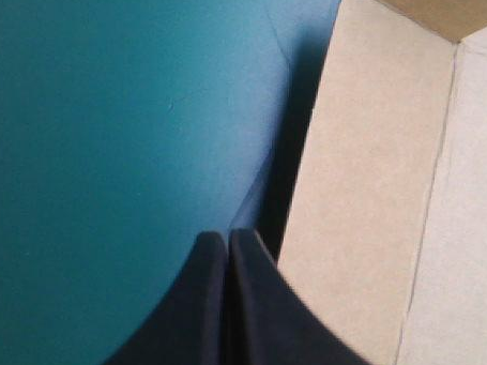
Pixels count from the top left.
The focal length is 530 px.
How far do I shift left or right to line up with the teal-green cover at (136, 33)? 0.047 m to the left
Give the up/down error between the gripper's forward axis and the teal-green cover at (136, 33), measured in the wrist camera view. 0.018 m up
gripper pushed 0.3 m where it points... still short of the teal-green cover at (136, 33)? no
